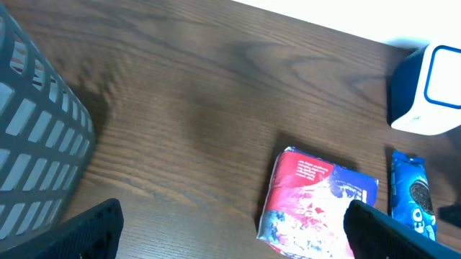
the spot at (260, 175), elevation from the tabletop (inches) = 0.0
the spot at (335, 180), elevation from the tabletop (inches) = 2.4
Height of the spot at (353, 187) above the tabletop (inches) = 2.5
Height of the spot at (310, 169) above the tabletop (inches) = 2.3
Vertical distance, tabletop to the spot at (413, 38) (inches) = 1.3
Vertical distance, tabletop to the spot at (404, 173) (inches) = 1.2
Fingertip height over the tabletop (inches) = 9.2
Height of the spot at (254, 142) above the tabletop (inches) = 0.0
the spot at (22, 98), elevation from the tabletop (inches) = 6.3
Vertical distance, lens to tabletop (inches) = 13.1
